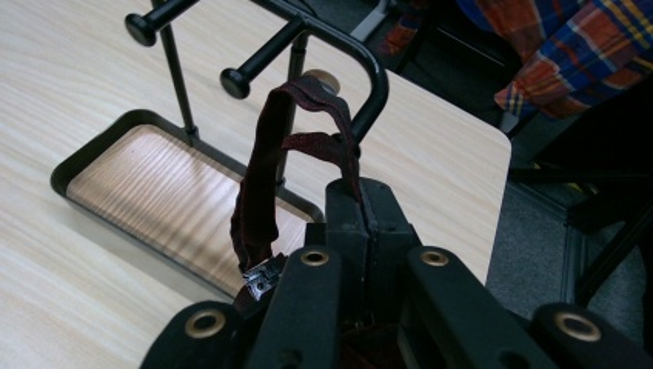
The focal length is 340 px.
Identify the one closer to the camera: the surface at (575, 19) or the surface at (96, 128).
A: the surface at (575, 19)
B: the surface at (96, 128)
B: the surface at (96, 128)

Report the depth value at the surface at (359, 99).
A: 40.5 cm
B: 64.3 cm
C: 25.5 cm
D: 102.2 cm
A: 40.5 cm

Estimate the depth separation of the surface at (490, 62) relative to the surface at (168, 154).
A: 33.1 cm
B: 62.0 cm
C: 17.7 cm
B: 62.0 cm

